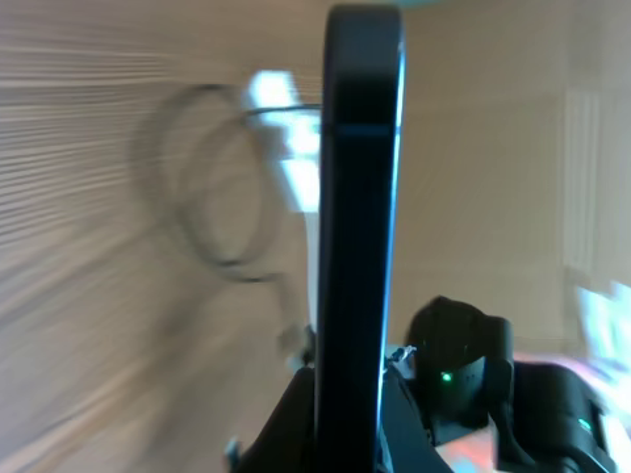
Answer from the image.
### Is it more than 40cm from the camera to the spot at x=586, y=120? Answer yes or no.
Yes

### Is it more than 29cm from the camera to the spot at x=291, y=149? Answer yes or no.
Yes

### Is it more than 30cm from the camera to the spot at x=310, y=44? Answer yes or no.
Yes

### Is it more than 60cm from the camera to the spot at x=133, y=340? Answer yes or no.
No

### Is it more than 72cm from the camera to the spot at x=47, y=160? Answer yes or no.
No

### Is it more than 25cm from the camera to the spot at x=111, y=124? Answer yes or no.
Yes

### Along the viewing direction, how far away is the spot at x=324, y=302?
6.0cm

